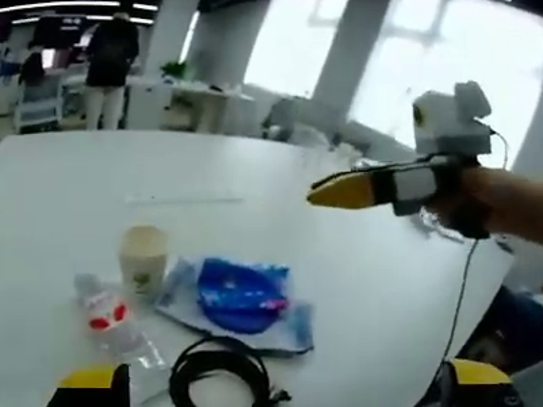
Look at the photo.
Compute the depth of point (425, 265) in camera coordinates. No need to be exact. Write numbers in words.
Seventy centimetres.

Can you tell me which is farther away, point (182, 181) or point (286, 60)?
Point (286, 60).

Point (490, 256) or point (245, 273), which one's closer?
Point (245, 273).

